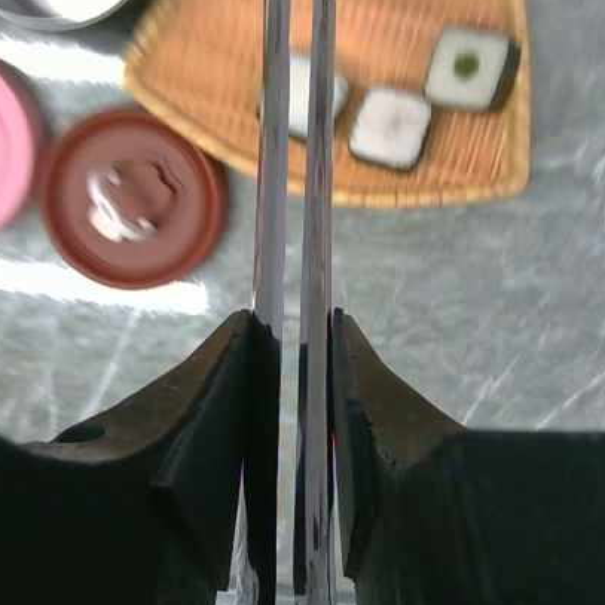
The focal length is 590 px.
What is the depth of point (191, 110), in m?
0.33
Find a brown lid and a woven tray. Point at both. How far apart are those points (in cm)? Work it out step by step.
Brown lid: pixel (133, 196), depth ~ 35.4 cm
Woven tray: pixel (192, 55), depth ~ 33.0 cm
Difference in the image plane ~ 8.8 cm
Depth difference = 35.4 - 33.0 = 2.4 cm
Distance = sqrt(difference in the image plane**2 + depth difference**2) = sqrt(8.8**2 + 2.4**2) = 9.1 cm
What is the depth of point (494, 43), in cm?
30.2
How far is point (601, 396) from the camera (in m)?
0.39
